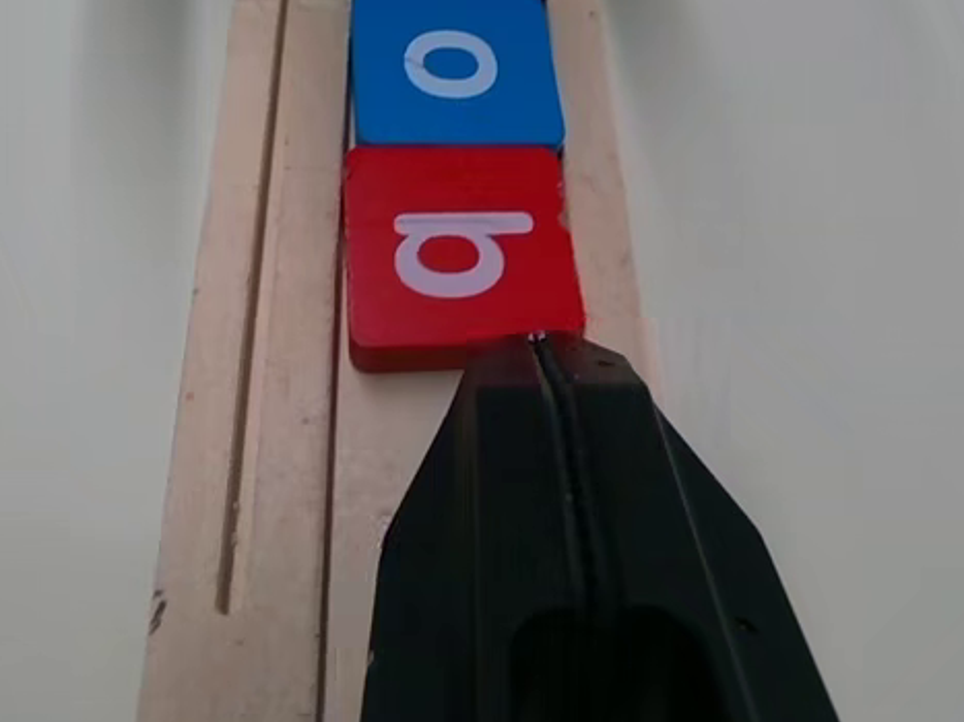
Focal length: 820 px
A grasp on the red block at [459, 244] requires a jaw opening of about 27 mm.
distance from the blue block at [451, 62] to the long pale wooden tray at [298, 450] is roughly 55 mm
